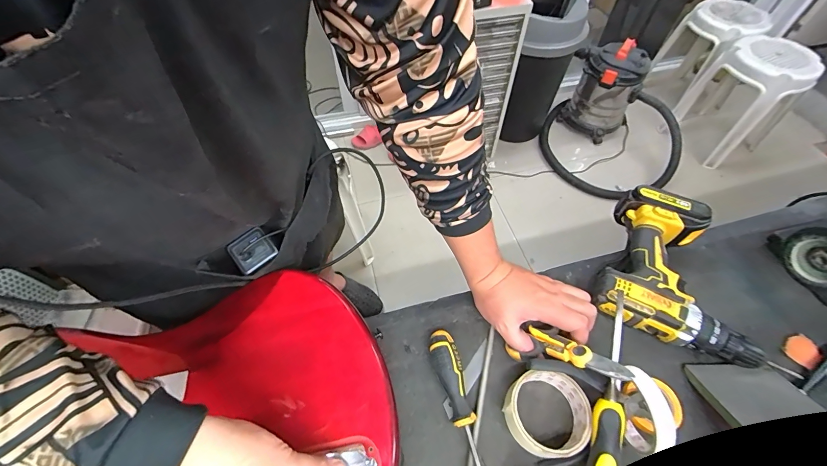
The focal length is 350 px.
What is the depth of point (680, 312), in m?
0.44
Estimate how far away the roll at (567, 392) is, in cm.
39.8
